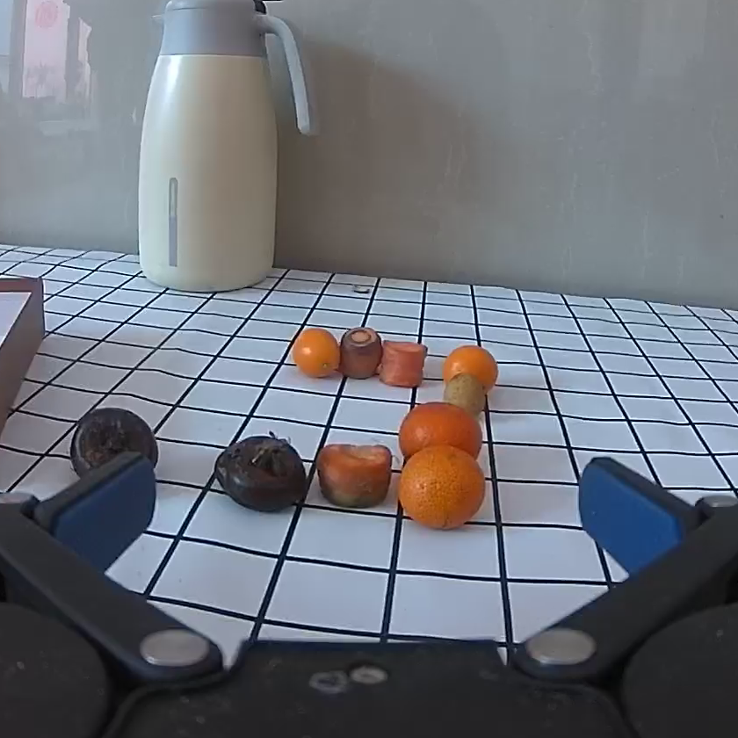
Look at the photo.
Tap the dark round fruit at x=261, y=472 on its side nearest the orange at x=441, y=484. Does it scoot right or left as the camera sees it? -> left
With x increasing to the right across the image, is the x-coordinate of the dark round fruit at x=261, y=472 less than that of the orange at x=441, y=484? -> yes
